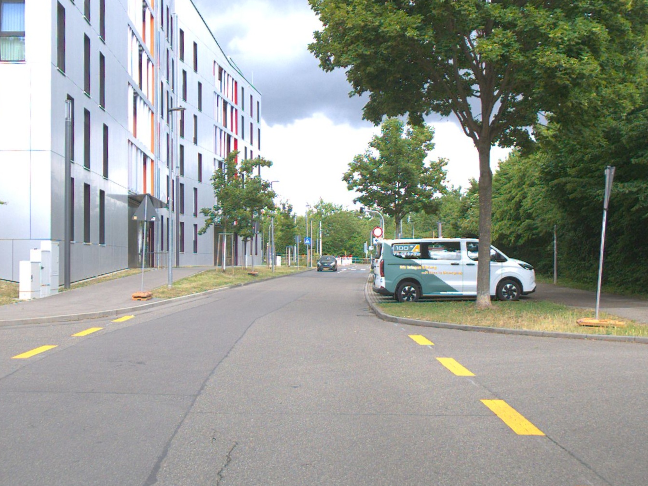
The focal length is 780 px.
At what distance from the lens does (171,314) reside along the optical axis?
19.7 meters

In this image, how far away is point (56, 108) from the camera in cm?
2594

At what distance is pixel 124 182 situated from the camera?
37392 mm

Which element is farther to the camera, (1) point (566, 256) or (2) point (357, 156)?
(2) point (357, 156)

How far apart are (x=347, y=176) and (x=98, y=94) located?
1672cm

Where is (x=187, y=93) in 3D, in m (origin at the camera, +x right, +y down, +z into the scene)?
(-10.70, -11.20, 60.66)

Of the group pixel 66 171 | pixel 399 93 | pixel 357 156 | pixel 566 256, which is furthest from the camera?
pixel 357 156

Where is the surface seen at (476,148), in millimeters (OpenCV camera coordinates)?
(3682, -2190, 19103)

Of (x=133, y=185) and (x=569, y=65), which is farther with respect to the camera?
(x=133, y=185)

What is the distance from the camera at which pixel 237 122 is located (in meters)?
76.9

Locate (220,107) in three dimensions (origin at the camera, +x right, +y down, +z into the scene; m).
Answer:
(-9.41, -11.75, 70.53)

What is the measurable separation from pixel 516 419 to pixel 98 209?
27225 millimetres

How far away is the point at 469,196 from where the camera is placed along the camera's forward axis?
65222 mm

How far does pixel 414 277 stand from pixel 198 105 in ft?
145

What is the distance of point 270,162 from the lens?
4094 centimetres

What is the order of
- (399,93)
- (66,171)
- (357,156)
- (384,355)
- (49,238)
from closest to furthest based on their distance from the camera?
(384,355) → (399,93) → (49,238) → (66,171) → (357,156)

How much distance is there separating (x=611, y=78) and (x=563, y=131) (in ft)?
4.87

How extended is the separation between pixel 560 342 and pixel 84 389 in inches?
308

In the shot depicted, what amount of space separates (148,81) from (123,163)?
364 inches

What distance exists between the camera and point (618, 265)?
1199 inches

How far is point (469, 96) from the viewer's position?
21.6 meters

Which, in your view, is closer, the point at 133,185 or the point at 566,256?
the point at 566,256

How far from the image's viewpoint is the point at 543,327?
49.1ft
